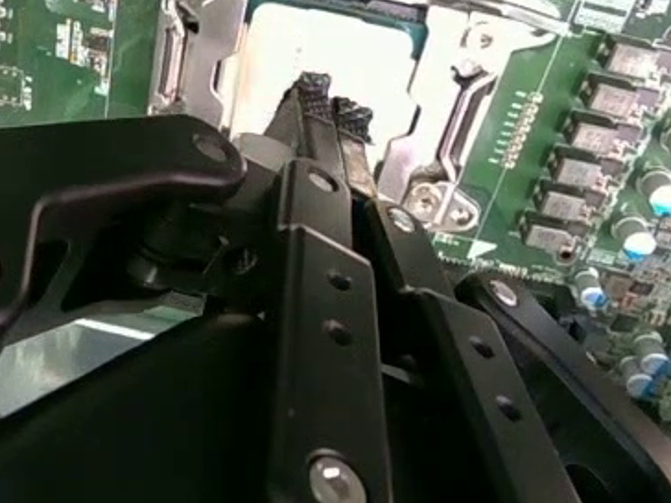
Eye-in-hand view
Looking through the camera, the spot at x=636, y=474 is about 97 millimetres away.
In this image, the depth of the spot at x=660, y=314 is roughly 224 millimetres.
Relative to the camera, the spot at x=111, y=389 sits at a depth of 71 millimetres.
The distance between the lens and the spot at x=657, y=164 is 195 millimetres.
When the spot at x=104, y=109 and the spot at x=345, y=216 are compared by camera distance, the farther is the spot at x=104, y=109.
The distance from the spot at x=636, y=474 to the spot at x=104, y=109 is 151 millimetres.
